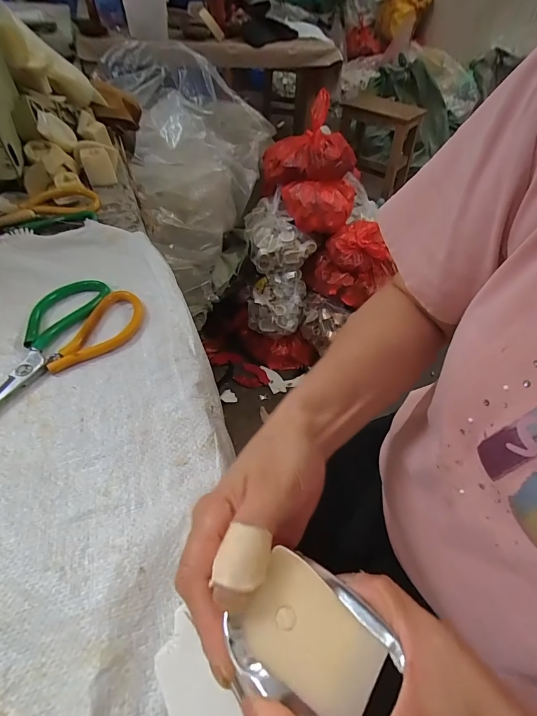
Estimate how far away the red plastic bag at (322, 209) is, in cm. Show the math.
Edge pixels: (281, 195), (355, 195)
Physical size ≈ 22.4 cm
Size in pixels = 355 - 281 = 74 px
Focal length ≈ 370 px
Depth = focal length × physical size / size in pixels = 370 × 22.4 / 74 = 112.0 cm
